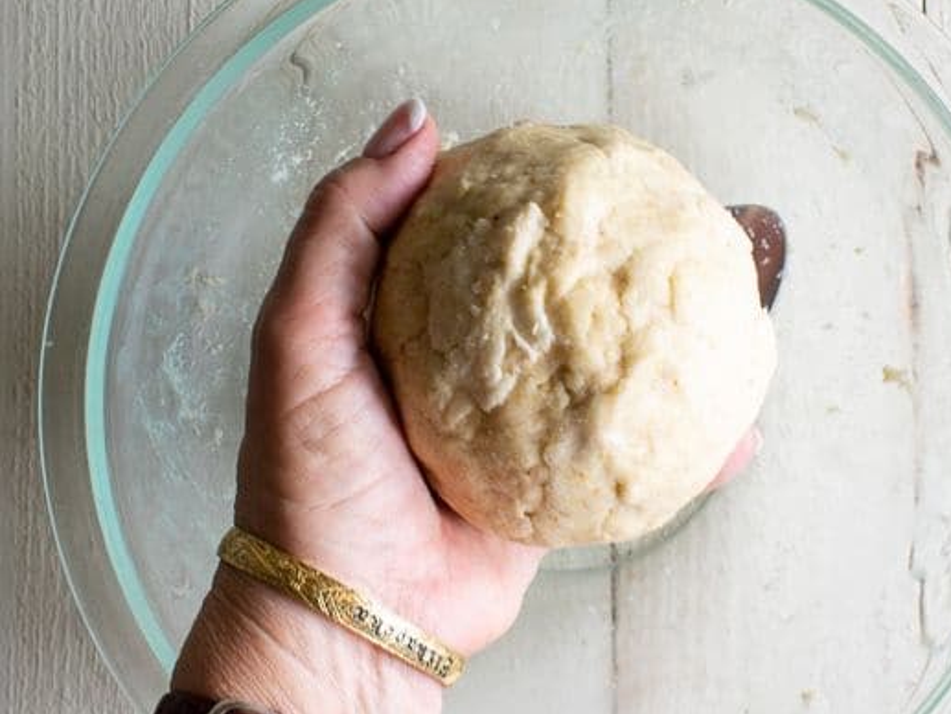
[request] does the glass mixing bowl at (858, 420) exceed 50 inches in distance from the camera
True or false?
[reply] False
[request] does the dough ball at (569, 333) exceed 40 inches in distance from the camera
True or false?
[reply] False
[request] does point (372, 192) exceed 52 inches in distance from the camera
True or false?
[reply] False
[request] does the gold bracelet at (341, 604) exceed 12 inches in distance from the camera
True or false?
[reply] True
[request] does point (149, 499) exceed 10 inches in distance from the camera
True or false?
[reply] True
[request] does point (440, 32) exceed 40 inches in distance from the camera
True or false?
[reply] False
